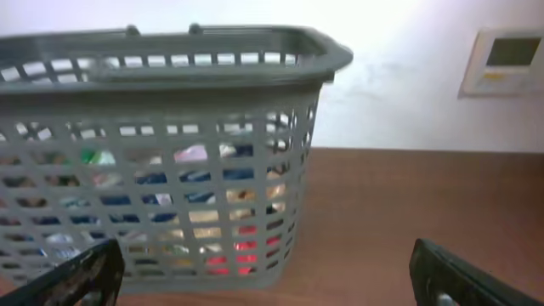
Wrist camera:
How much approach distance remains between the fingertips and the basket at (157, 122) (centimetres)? Roughly 10.8 cm.
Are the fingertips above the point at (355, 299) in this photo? Yes.
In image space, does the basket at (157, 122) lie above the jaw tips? Yes.
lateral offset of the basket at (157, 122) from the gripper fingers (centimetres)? Left 7.7 cm.
